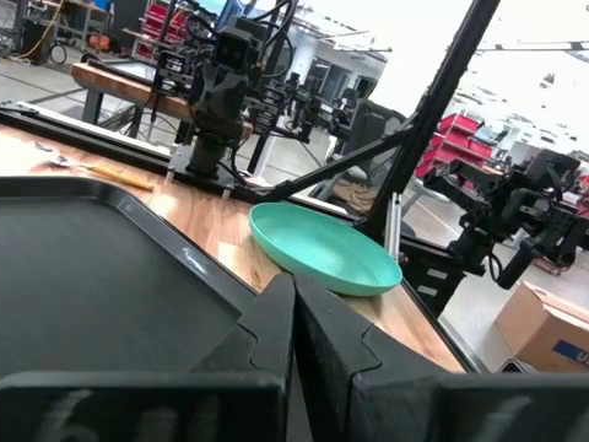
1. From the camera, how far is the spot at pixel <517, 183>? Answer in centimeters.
Looks like 84.5 centimeters.
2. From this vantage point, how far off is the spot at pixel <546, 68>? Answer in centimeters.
Its depth is about 467.8 centimeters.
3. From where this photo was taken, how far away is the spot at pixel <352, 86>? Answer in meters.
Roughly 4.886 meters from the viewpoint.
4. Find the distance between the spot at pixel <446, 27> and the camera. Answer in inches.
Roughly 176.7 inches from the viewpoint.
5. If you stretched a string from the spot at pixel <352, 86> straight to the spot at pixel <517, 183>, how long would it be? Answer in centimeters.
Best guess: 433.4 centimeters.
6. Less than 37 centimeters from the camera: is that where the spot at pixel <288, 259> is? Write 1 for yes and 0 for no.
0
